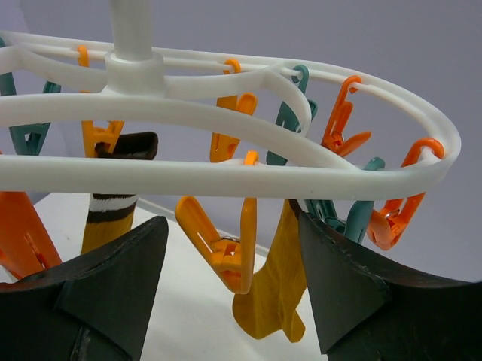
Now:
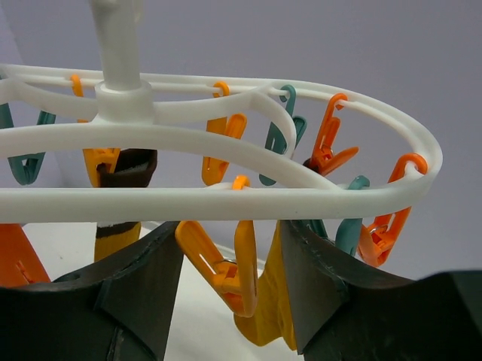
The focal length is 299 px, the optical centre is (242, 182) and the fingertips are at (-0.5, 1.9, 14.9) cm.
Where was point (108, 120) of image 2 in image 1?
[118, 92]
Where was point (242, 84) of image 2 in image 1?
[254, 63]
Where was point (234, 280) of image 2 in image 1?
[234, 258]
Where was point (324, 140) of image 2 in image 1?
[336, 125]
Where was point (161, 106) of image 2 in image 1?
[172, 80]
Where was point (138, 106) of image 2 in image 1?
[148, 78]
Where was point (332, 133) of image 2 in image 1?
[344, 118]
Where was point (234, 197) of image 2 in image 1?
[245, 173]
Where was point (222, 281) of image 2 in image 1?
[221, 259]
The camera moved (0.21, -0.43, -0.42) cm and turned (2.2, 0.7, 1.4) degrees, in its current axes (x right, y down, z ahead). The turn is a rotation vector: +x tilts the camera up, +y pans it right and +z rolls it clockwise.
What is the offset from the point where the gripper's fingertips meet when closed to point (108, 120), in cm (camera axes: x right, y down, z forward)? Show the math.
In image 1: (118, 92)
Lens distortion: small
With the camera's turn undone = (118, 92) rotated by (-2.2, -0.7, -1.4) degrees = (113, 107)
Shift in y = 107 − 120 = -13 px
Pixels from centre = 107 − 182 = -75 px
Depth = (focal length × move down − pixels from centre × move ahead) / shift = (299 × (-0.43) − (-75) × (-0.42)) / (-13) = (-128.57 − 31.5) / (-13) = -160.07 / (-13) = 12.3 cm
Right of the camera = (x − centre x) × depth / focal length = (108 − 242) × 12.3 / 299 = -5.5 cm
Down from the camera = (y − centre y) × depth / focal length = (120 − 182) × 12.3 / 299 = -2.6 cm
Offset = (right, down, depth) − fingertips = (-5.5, -2.6, 12.3) − (-0.5, 1.9, 14.9) = (-5.0, -4.5, -2.6) cm
Between the fingers? no
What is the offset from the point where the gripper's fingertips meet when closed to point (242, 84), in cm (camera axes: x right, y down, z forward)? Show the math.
In image 1: (254, 63)
Lens distortion: small
With the camera's turn undone = (254, 63) rotated by (-2.2, -0.7, -1.4) degrees = (247, 76)
Shift in y = 76 − 84 = -8 px, too small to triangulate
Depth ≈ 19.2 cm
Right of the camera = (x − centre x) × depth / focal length = (242 − 242) × 19.2 / 299 = 0.0 cm
Down from the camera = (y − centre y) × depth / focal length = (84 − 182) × 19.2 / 299 = -6.3 cm
Offset = (right, down, depth) − fingertips = (0.0, -6.3, 19.2) − (-0.5, 1.9, 14.9) = (0.5, -8.2, 4.3) cm
Between the fingers? no
